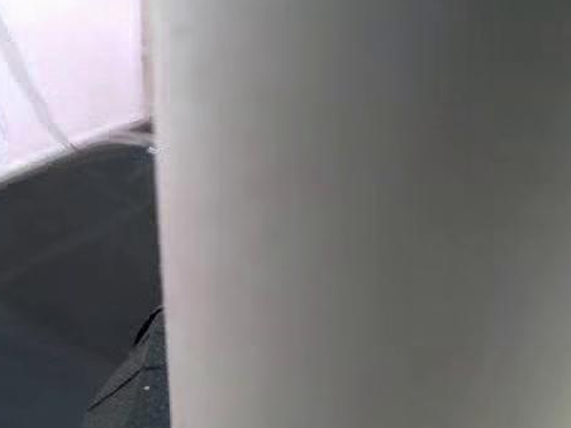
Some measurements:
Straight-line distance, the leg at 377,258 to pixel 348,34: 1.8 cm.
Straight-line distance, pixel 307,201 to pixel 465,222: 1.3 cm.
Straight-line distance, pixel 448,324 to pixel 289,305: 1.5 cm.
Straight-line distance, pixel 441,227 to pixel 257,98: 1.8 cm.
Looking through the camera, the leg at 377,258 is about 4.4 cm away.
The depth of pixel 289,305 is 4.8 cm.
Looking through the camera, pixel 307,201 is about 4.4 cm away.
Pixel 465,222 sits 4.4 cm from the camera.
